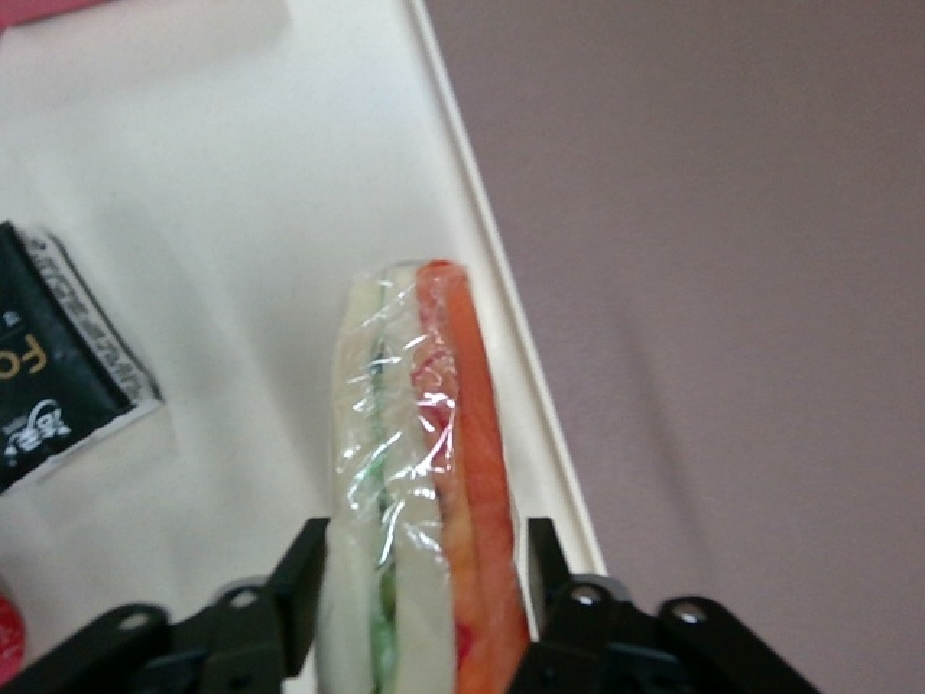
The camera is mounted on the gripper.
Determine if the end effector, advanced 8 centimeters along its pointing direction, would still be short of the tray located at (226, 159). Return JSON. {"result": false}
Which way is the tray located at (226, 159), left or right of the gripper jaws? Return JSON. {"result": "left"}
